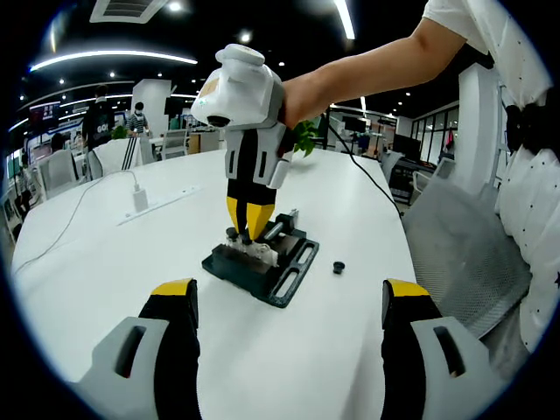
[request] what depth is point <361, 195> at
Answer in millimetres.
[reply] That's 620 millimetres.
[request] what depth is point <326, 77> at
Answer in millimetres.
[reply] That's 164 millimetres.
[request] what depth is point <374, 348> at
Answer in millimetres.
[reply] That's 139 millimetres.
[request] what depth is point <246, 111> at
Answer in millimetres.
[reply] That's 138 millimetres.
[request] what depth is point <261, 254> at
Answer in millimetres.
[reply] That's 217 millimetres.
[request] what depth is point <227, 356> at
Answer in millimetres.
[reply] That's 127 millimetres.
